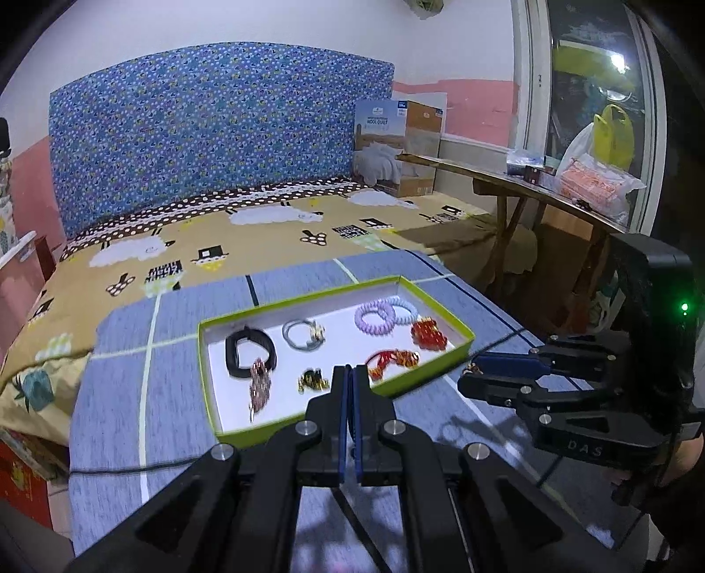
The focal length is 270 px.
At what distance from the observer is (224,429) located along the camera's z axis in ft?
0.664

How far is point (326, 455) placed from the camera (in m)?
0.071

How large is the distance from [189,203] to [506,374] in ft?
4.363

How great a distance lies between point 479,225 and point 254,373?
977mm

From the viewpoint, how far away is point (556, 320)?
3.376 ft

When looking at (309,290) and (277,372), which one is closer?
(277,372)

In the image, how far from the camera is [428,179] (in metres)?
1.339

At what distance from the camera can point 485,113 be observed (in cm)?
102.5

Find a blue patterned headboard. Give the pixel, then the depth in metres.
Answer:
[198, 132], 0.949 metres

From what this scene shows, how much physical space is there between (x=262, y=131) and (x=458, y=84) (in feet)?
3.665

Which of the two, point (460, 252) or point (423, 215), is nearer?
point (460, 252)

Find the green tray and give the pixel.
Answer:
(207, 366)

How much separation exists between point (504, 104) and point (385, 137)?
673mm

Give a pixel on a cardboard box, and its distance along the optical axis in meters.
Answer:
(401, 146), 1.128 meters

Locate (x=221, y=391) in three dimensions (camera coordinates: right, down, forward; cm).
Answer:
(-12.5, 8.7, 23.7)

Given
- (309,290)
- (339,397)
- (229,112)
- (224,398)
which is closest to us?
(339,397)

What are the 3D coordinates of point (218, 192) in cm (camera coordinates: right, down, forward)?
(-64.0, -54.4, 115.1)

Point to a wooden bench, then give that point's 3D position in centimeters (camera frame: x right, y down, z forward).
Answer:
(529, 190), at (33.2, -20.7, 38.5)

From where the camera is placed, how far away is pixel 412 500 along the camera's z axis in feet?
0.167

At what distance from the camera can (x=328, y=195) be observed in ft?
4.051

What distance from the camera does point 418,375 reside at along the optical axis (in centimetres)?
25.1
